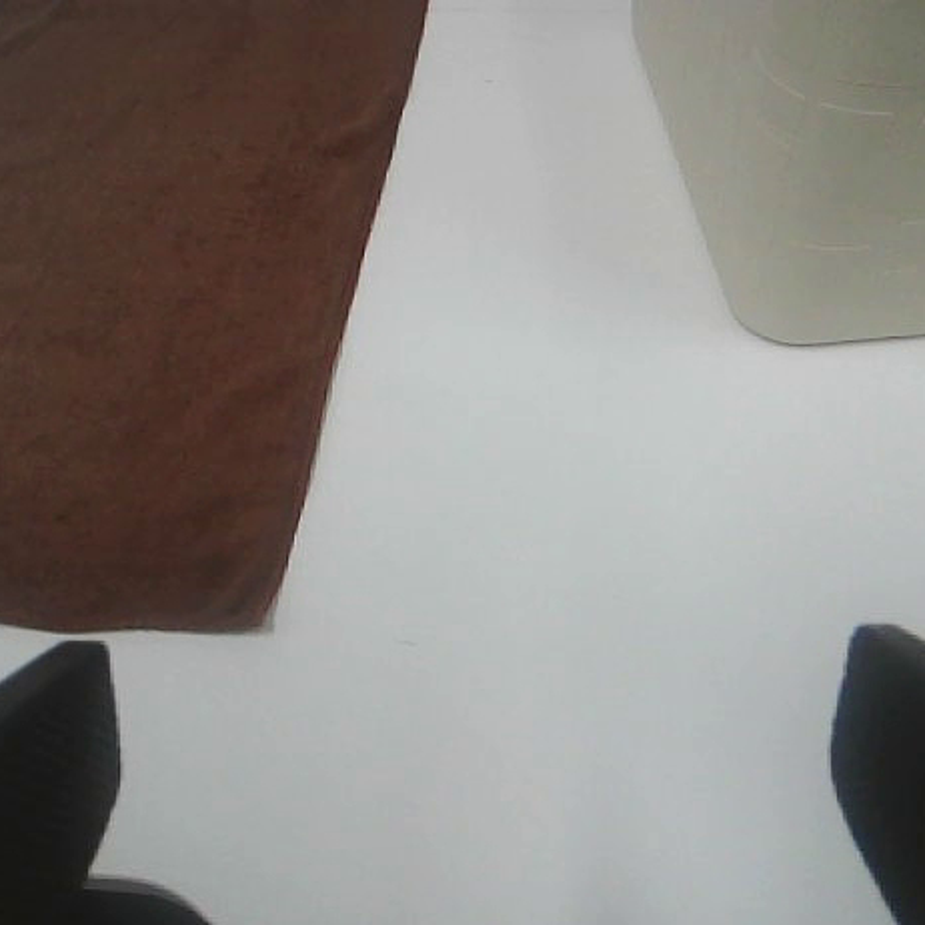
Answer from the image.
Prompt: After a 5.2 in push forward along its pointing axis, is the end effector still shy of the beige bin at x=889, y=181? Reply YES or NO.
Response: YES

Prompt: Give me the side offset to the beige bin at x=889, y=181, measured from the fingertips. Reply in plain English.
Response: Relative to the jaws, the side-to-side position of the beige bin at x=889, y=181 is 16.7 cm to the right.

